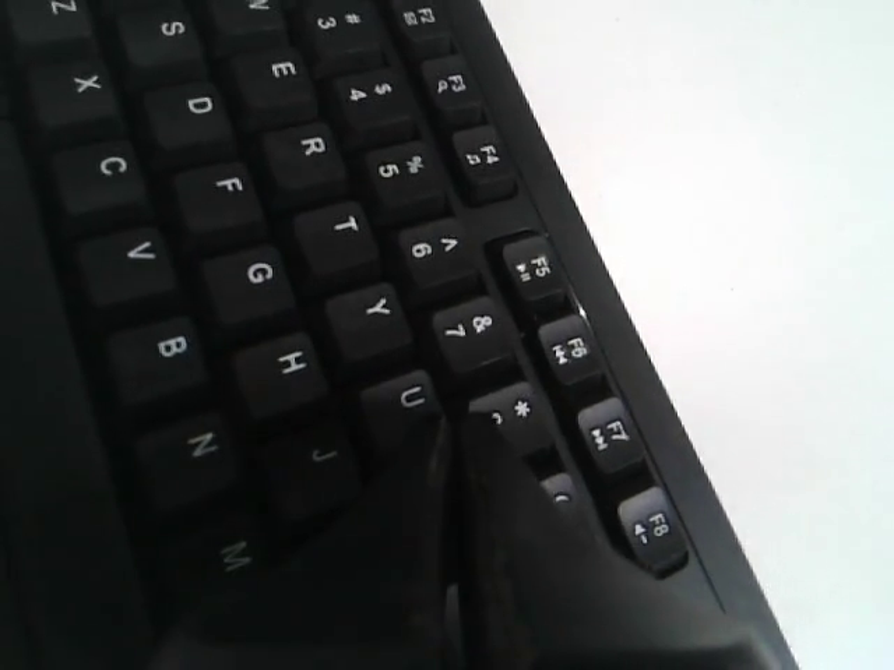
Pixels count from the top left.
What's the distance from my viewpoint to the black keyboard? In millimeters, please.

135 mm

